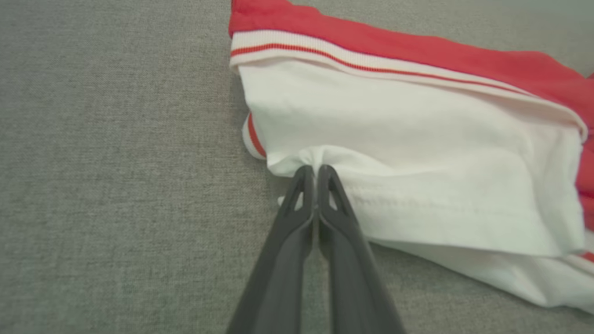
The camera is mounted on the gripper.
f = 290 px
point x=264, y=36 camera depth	12.4 cm.
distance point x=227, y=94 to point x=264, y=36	4.6 cm.
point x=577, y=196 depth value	10.9 cm.
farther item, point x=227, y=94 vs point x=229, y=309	Point x=227, y=94.
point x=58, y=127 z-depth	13.4 cm.
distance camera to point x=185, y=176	13.0 cm.
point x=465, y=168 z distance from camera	11.2 cm.
